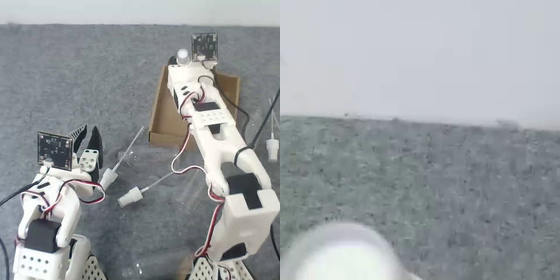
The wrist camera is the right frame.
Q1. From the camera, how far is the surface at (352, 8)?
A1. about 38.6 centimetres

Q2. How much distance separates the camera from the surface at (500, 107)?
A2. about 43.2 centimetres

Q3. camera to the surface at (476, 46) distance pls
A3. about 39.7 centimetres

